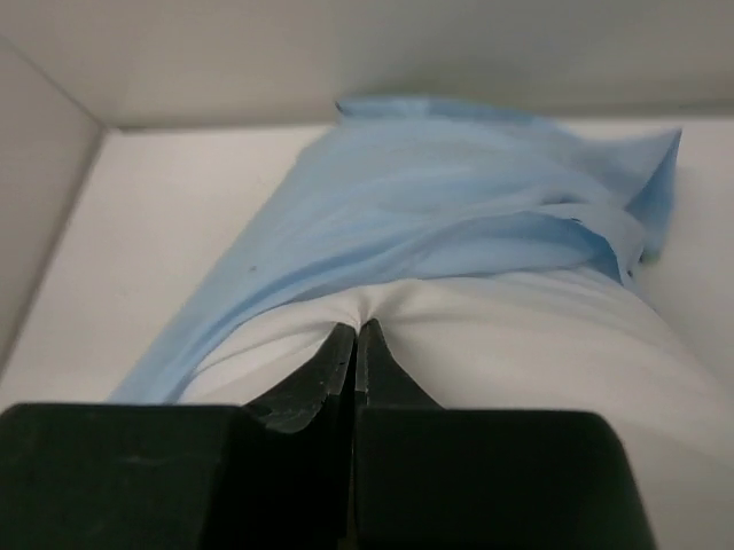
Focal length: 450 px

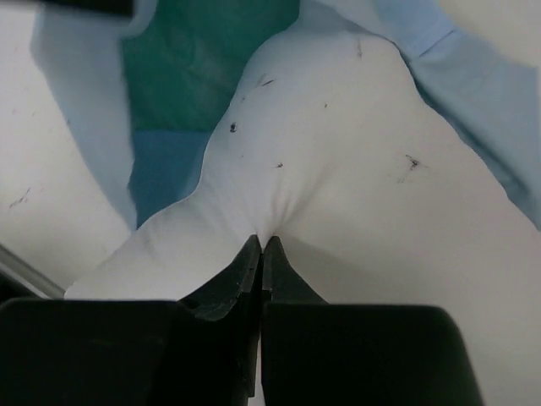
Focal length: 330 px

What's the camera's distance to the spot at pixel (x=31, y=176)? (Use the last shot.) 38.4cm.
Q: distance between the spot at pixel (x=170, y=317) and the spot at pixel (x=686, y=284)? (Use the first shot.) 62.0cm.
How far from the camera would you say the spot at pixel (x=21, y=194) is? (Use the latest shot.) 39.0cm.
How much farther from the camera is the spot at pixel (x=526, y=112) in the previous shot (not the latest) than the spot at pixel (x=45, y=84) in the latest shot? 25.1cm.
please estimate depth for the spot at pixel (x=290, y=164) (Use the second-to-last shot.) 65.4cm.
